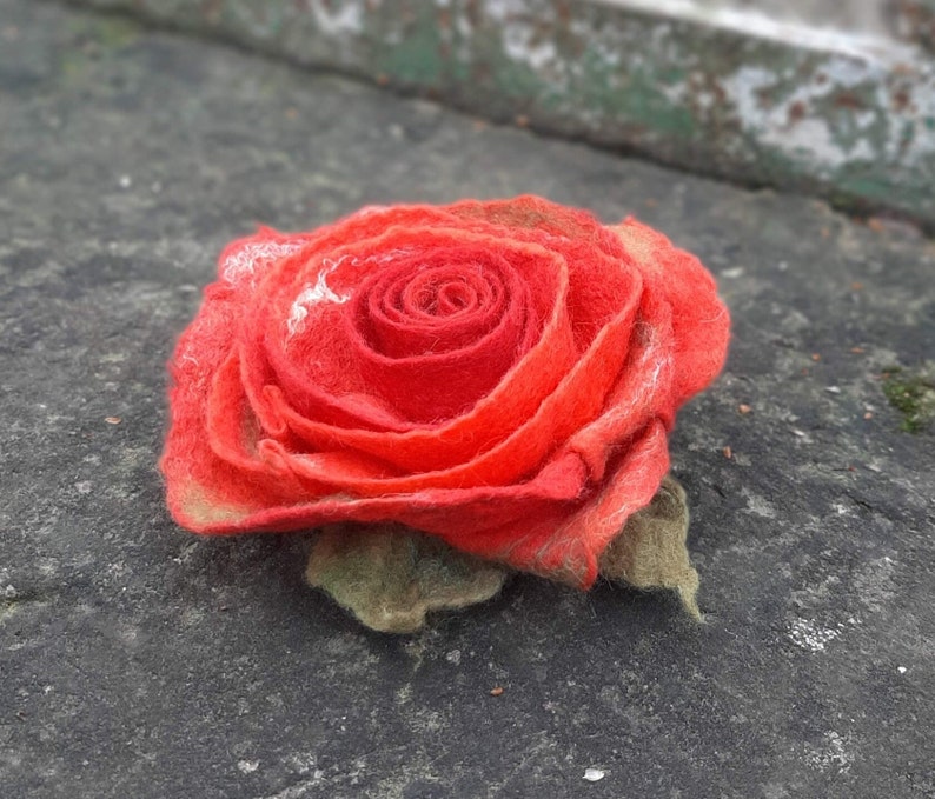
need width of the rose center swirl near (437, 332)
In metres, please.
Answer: 0.03 metres
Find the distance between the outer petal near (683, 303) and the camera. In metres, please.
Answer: 0.33 metres
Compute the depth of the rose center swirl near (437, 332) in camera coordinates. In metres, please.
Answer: 0.30 metres
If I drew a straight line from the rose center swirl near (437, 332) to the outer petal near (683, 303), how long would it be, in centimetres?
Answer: 6 centimetres
